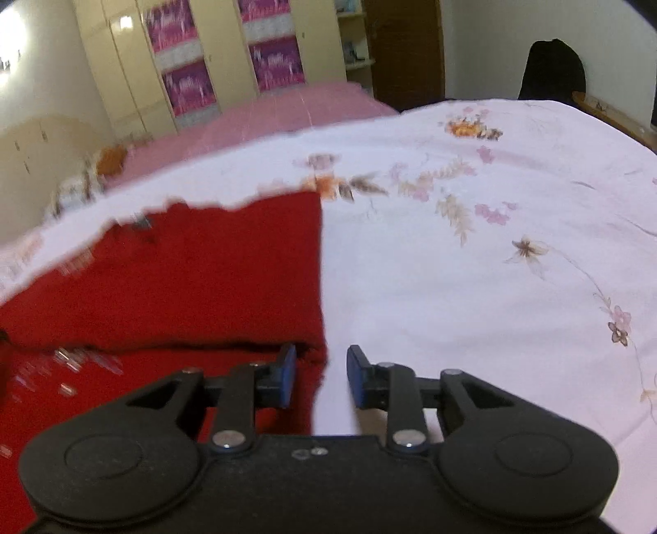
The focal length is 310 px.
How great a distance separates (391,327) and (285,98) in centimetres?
182.4

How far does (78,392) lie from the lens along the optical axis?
174 mm

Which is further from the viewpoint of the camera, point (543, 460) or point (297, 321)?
point (297, 321)

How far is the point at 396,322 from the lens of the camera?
190 mm

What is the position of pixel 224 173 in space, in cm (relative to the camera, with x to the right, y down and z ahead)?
(-13.7, -14.9, 39.4)

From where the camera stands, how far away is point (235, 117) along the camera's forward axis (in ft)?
4.937

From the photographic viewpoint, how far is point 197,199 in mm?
356

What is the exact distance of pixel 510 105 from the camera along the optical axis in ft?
1.302

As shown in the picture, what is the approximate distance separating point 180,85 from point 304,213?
255.3 cm

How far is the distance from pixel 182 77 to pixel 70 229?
7.376 feet

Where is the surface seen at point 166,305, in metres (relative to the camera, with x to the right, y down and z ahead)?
(-0.119, 0.020, 0.212)

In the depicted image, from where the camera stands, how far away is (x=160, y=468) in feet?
0.140

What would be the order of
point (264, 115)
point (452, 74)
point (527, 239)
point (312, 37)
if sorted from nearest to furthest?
1. point (527, 239)
2. point (264, 115)
3. point (312, 37)
4. point (452, 74)

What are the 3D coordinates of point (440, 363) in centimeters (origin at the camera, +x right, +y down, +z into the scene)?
(6.9, 4.9, 16.5)

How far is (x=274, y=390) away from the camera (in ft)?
0.303

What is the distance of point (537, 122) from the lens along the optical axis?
1.152ft

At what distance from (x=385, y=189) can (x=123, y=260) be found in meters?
0.279

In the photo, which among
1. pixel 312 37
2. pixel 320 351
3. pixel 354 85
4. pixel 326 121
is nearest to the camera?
pixel 320 351

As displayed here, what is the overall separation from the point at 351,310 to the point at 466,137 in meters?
0.318

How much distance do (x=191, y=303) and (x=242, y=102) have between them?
2.539 metres

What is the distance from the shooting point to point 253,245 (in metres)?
0.238

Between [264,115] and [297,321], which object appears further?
[264,115]

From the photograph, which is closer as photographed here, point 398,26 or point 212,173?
point 212,173
